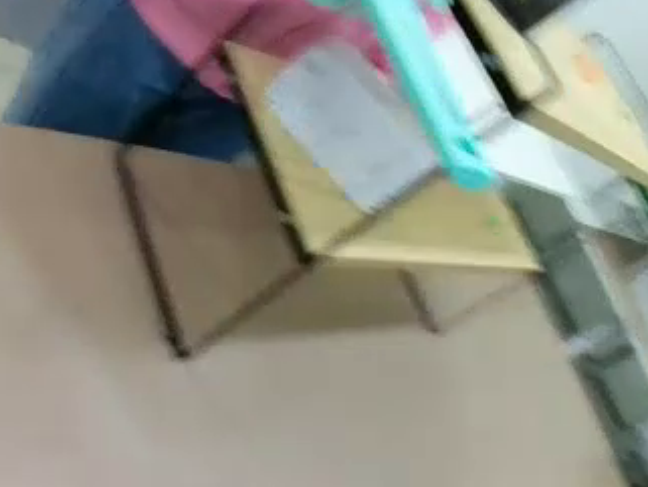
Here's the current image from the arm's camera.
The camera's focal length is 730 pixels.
**Question:** Along the viewing direction, how far away is the tabletop at column 9, row 340? Report lengths in centimetres. Roughly is fine. Leave out the unit.
**Answer:** 48

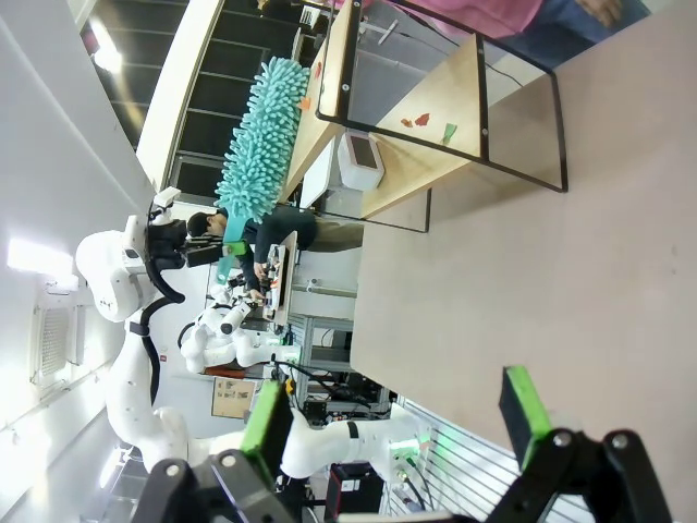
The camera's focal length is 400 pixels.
**Question:** Along the viewing direction, how far away is the point at column 475, row 430? Report lengths in centimetres. Roughly is fine. Leave out the unit.
**Answer:** 60

